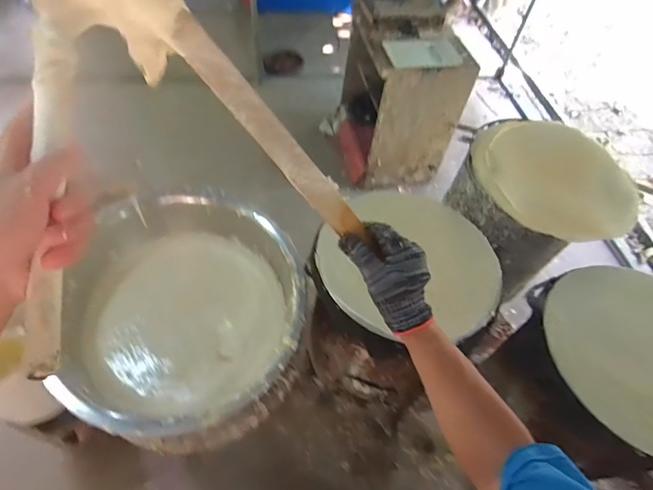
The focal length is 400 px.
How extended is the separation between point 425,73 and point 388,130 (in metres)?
0.285

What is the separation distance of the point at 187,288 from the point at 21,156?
768 mm

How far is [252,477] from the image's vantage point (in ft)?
4.216

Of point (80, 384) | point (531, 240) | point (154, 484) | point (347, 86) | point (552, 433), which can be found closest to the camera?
point (80, 384)

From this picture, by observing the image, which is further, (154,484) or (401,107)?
(401,107)

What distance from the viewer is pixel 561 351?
0.769 metres

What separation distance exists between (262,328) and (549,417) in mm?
683

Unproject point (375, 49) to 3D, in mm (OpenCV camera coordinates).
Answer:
(201, -818, 1668)

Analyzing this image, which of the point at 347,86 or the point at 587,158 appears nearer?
the point at 587,158

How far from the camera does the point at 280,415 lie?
1.360 meters

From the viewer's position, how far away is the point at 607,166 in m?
1.067

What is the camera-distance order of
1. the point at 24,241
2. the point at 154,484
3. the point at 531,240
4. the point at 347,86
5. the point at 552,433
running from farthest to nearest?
the point at 347,86 → the point at 154,484 → the point at 531,240 → the point at 552,433 → the point at 24,241

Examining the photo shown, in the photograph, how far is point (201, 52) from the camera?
325 millimetres

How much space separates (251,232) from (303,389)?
0.718 m

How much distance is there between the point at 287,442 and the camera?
4.393ft

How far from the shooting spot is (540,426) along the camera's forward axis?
914 millimetres

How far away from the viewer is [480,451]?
425mm

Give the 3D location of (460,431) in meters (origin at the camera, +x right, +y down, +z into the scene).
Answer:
(0.144, 0.202, 0.433)

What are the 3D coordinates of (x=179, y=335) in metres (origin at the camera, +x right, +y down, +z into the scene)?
(-0.366, 0.224, 0.968)

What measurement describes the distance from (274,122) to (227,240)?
723 mm

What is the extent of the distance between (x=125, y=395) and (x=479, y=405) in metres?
0.760

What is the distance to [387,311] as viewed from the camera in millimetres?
434
